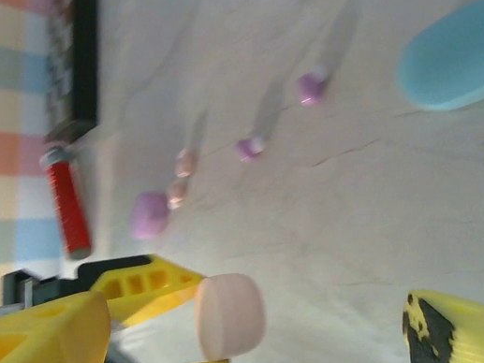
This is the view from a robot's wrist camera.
The planar move that aligns the end effector with the pale blue case at <483, 48> is 100 millimeters to the right and 51 millimeters up.
The pale blue case at <483, 48> sits 159 millimeters from the camera.
